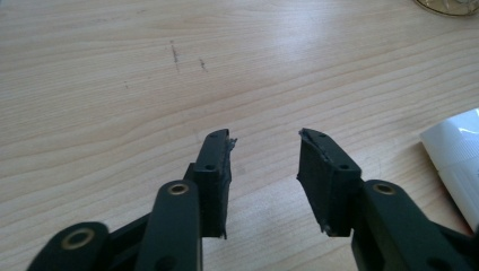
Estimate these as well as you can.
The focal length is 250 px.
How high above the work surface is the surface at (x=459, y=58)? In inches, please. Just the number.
0.0

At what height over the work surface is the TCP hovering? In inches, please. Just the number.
1.9

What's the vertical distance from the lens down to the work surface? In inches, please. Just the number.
5.8

